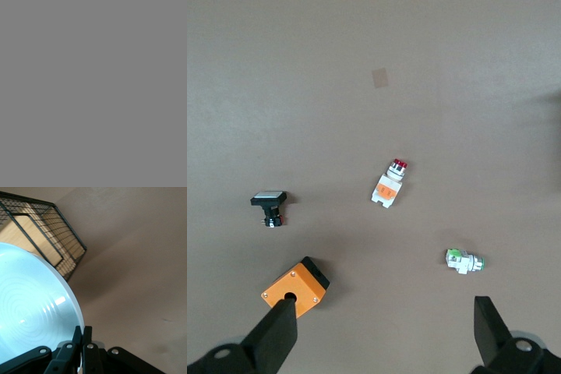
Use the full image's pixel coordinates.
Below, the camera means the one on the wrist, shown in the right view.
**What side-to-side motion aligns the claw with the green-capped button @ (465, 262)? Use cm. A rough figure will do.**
From here, 11 cm to the right.

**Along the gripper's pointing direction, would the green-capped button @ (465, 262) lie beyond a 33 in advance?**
no

